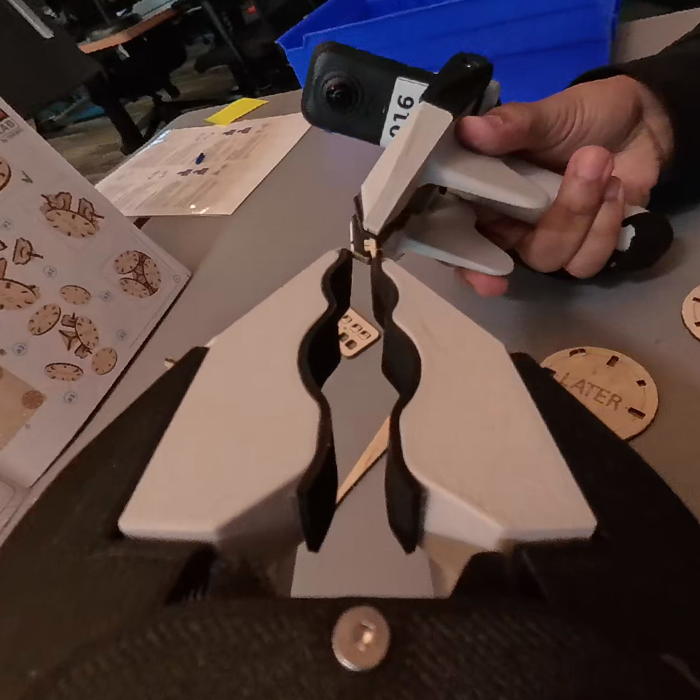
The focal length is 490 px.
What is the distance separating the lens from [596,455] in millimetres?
75

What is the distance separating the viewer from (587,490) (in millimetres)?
70

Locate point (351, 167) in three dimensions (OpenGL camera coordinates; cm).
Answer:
(0.3, 17.5, -44.5)

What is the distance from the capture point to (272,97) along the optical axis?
2.188 feet

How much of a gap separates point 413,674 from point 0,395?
1.028 feet

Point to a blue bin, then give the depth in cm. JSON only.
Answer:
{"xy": [481, 4], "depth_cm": 35.5}

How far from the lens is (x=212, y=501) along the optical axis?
7.1cm

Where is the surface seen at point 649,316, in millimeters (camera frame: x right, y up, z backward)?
(149, 18, -235)

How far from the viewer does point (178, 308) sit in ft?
1.236

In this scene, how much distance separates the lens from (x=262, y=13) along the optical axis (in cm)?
194.5

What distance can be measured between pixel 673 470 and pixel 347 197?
0.309 metres

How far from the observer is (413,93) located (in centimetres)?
25.4

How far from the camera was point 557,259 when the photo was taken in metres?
0.219

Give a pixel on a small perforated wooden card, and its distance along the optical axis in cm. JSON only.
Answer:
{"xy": [355, 336], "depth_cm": 29.1}

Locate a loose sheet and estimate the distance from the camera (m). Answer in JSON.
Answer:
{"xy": [203, 171], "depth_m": 0.552}
